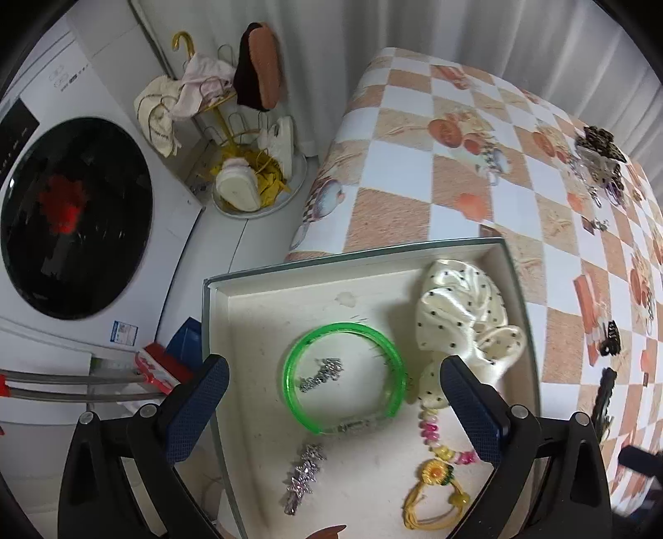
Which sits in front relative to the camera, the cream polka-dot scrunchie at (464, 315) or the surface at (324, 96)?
the cream polka-dot scrunchie at (464, 315)
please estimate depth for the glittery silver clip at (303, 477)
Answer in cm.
approx. 13.8 cm
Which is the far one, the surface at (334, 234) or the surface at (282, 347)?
the surface at (334, 234)
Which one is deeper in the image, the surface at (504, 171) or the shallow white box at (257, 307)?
the surface at (504, 171)
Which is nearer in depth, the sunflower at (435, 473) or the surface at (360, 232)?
the sunflower at (435, 473)
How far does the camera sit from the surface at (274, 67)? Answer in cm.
approx. 44.8 cm
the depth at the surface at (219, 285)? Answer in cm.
approx. 15.9 cm
